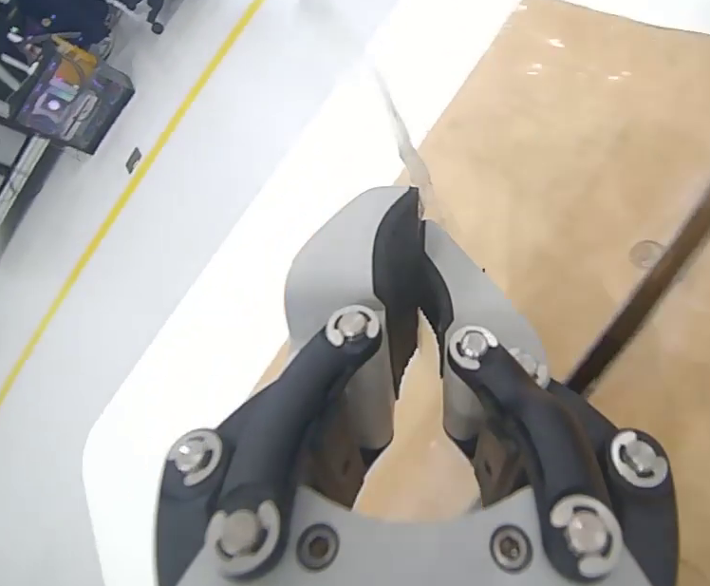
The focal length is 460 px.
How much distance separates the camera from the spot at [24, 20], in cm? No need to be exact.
~277 cm
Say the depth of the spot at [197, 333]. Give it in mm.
~582 mm
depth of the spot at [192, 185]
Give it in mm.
~1883 mm
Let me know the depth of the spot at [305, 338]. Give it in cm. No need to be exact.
~10 cm
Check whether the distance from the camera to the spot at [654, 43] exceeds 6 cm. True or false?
true
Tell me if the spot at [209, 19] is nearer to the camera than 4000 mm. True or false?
true
